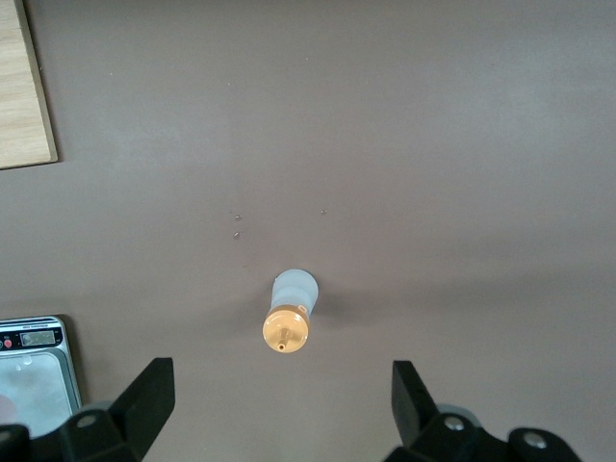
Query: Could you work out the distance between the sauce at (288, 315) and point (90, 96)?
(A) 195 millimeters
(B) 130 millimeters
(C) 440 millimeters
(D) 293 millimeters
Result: (C)
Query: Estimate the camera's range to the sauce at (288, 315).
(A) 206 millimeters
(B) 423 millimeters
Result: (B)
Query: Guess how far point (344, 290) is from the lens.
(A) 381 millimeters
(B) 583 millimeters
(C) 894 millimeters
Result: (B)
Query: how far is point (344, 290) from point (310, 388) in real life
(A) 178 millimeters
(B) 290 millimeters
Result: (A)
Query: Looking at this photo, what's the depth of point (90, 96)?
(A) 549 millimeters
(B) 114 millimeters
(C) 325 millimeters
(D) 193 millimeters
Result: (A)
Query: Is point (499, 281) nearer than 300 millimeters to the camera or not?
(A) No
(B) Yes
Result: (A)
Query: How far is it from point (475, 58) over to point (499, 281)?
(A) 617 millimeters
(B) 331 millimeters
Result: (B)
